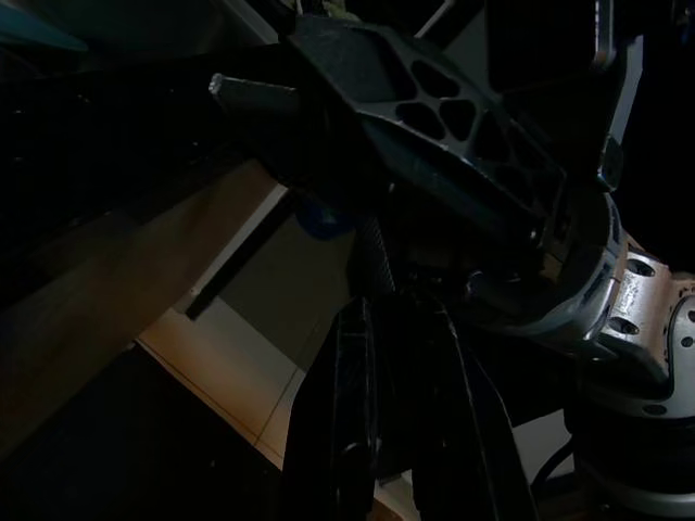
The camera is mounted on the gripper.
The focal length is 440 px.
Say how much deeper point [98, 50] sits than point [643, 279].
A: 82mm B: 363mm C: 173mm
B
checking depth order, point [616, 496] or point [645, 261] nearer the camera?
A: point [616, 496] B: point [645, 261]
B
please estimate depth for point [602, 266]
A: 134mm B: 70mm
A
